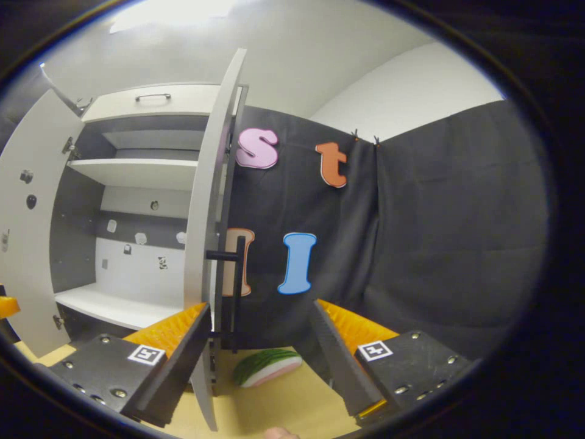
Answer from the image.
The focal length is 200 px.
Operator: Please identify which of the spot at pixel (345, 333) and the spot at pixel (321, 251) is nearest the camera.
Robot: spot at pixel (345, 333)
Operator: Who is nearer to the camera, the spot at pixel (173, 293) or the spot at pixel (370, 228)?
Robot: spot at pixel (173, 293)
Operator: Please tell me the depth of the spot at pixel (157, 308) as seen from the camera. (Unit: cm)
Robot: 47.1
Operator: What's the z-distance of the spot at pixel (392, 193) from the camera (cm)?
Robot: 93.5
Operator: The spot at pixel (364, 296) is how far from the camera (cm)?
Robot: 90.0
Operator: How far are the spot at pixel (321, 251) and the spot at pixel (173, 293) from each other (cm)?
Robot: 64.8
